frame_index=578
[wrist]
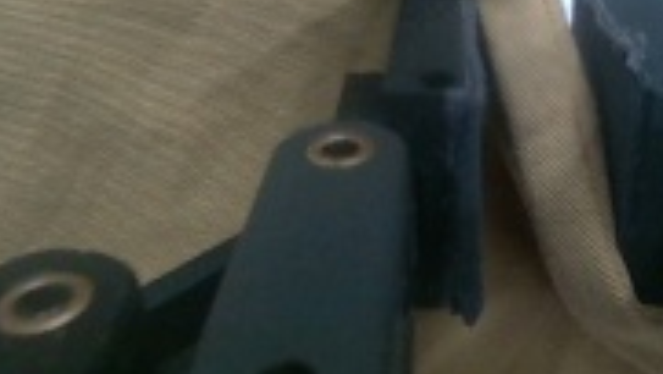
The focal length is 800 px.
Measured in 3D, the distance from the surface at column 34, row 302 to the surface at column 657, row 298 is 6.6 cm.
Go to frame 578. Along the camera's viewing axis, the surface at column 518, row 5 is 10.6 cm out.
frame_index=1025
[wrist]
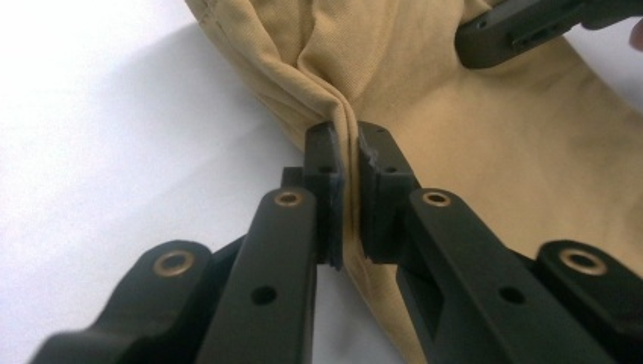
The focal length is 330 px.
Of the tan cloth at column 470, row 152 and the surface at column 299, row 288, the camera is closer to the surface at column 299, row 288.
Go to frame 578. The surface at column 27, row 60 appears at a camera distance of 15.5 cm.
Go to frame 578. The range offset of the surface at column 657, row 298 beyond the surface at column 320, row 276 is 2.6 cm.
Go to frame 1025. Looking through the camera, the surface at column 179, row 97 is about 12.9 cm away.
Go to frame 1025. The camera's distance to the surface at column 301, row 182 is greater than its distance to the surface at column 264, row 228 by 2.1 cm.
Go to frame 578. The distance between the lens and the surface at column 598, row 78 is 10.0 cm.
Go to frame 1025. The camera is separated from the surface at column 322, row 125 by 10.2 cm.
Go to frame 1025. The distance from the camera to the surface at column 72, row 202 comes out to 10.6 cm.
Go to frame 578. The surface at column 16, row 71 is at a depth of 15.4 cm.
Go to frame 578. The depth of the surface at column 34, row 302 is 7.0 cm.
